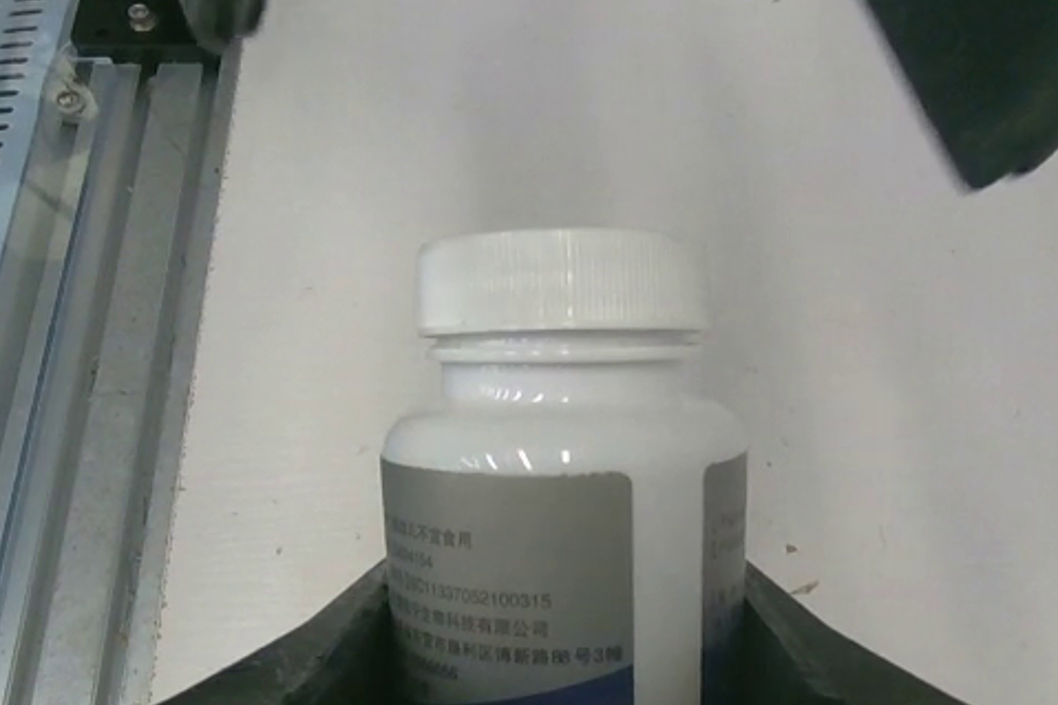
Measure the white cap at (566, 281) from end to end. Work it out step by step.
Real size ≈ 3.5 cm
Edge pixels: (419, 284), (700, 279)
Size in pixels = √((700 - 419)² + (284 - 279)²) = 281 px
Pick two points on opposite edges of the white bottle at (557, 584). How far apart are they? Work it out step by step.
Real size ≈ 4.6 cm
Edge pixels: (392, 584), (741, 584)
Size in pixels = 741 - 392 = 349 px
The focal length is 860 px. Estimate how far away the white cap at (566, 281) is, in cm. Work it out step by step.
Distance from the camera = focal length × real size / size in pixels = 860 × 3.5 / 281 = 10.7 cm
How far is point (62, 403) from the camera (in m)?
0.341
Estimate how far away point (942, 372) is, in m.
0.358
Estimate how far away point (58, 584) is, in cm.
31.1
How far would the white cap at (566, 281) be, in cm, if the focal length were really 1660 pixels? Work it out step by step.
Distance from the camera = focal length × real size / size in pixels = 1660 × 3.5 / 281 = 20.7 cm
